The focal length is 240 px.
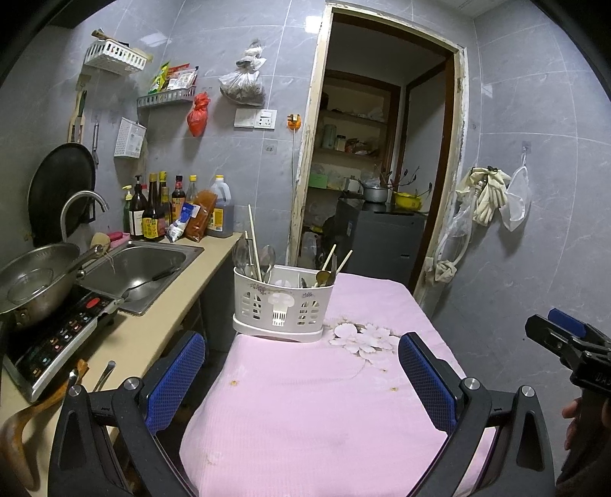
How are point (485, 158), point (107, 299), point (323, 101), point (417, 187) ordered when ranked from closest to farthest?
point (107, 299) < point (485, 158) < point (417, 187) < point (323, 101)

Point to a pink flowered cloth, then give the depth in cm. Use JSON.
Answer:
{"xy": [325, 401], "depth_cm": 32.9}

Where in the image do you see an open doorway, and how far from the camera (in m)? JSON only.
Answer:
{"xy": [382, 153], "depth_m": 2.029}

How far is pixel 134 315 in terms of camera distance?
1.370ft

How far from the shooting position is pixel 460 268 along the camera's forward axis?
99.1 centimetres

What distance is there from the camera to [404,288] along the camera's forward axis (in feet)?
2.48

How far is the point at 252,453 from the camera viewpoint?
23.0 cm

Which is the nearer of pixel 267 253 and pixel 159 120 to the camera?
pixel 267 253

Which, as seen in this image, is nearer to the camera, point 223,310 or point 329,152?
point 223,310

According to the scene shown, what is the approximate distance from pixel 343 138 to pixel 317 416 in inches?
90.18

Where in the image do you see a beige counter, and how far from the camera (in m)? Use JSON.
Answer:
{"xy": [153, 333], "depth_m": 0.389}

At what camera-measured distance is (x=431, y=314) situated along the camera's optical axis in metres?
1.20

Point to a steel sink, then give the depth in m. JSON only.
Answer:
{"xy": [141, 268], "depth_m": 0.769}

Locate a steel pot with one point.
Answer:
(34, 283)

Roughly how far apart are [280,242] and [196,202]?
410mm

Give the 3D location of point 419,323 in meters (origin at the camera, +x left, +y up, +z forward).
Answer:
(-0.321, -0.156, 0.570)

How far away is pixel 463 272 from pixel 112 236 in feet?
5.19

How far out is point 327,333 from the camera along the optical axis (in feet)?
1.64

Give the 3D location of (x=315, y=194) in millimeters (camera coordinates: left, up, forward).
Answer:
(-126, 677, 2149)

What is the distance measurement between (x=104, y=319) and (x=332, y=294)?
0.57 metres

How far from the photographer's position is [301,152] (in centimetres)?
89.3

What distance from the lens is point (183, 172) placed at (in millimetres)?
902

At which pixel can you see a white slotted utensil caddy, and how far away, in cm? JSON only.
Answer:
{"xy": [283, 308], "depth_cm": 42.6}
